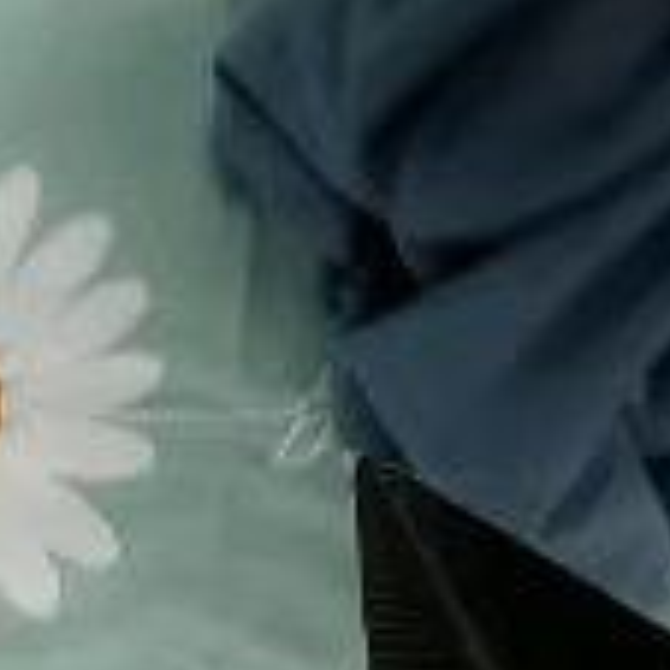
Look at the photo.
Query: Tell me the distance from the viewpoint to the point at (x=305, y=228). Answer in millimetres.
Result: 353 millimetres.
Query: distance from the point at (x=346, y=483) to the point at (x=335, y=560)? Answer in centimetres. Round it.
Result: 2 centimetres.
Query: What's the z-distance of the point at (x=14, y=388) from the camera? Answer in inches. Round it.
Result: 12 inches.
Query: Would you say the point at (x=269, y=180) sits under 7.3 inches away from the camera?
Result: Nope.
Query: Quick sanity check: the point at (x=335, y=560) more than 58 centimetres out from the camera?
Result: Nope.
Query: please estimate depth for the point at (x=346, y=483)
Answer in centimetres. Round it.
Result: 37 centimetres.
